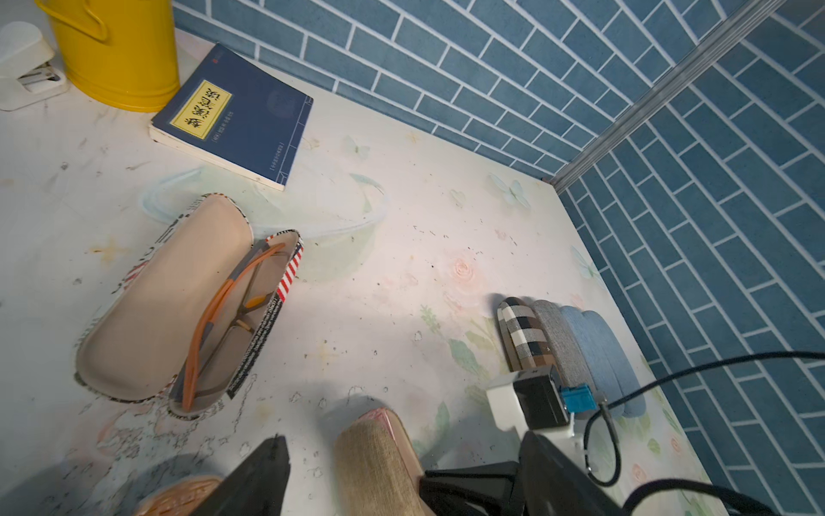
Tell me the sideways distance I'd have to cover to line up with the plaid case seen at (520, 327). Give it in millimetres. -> 153 mm to the right to line up with the plaid case seen at (520, 327).
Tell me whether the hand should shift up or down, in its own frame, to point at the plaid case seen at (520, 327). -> In the gripper's own frame, the vertical direction toward the plaid case seen at (520, 327) is down.
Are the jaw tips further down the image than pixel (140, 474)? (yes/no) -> No.
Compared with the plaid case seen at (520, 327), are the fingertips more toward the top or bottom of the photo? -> The fingertips are nearer the bottom of the photo than the plaid case seen at (520, 327).
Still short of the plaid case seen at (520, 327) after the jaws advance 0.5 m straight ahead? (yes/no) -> no
